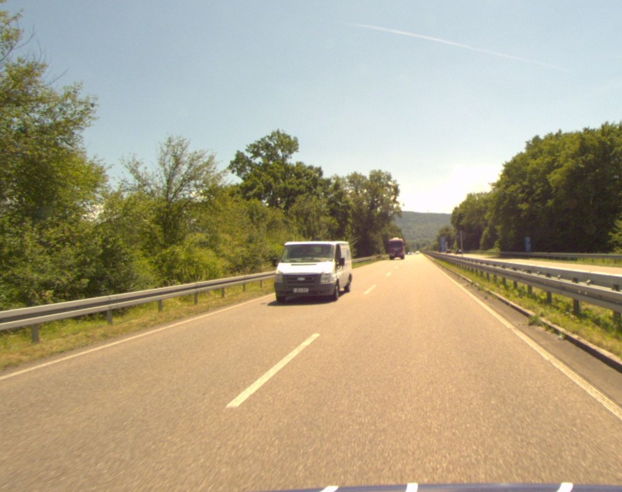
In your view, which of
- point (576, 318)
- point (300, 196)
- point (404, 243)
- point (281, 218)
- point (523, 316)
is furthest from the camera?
point (404, 243)

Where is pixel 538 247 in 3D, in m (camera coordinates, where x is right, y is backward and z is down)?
(30.82, -56.66, 0.16)

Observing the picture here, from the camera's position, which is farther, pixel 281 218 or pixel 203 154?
pixel 281 218

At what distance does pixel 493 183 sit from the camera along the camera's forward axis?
6848 centimetres

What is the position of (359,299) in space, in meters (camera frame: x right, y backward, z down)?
(1.80, -15.75, 1.84)

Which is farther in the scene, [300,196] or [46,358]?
[300,196]

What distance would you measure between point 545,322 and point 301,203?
42258 millimetres

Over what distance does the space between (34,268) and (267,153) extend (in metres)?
58.9

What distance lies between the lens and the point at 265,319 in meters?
12.2

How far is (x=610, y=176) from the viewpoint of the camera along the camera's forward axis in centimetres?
3901

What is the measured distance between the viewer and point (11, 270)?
50.2ft

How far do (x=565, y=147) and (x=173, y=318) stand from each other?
5289cm

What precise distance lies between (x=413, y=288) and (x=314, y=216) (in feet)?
105

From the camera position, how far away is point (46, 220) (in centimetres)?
1739

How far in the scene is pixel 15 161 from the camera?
17314 mm

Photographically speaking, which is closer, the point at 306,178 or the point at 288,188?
the point at 288,188

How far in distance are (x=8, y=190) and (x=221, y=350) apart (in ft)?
43.6

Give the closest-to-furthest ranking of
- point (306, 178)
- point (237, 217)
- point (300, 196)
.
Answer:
point (237, 217)
point (300, 196)
point (306, 178)

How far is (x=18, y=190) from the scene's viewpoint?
18.0 m

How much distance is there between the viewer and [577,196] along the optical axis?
4324cm

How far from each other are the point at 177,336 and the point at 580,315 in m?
8.61

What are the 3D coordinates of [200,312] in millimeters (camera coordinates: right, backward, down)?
(-2945, -13970, 1897)

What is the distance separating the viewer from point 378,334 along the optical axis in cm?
881
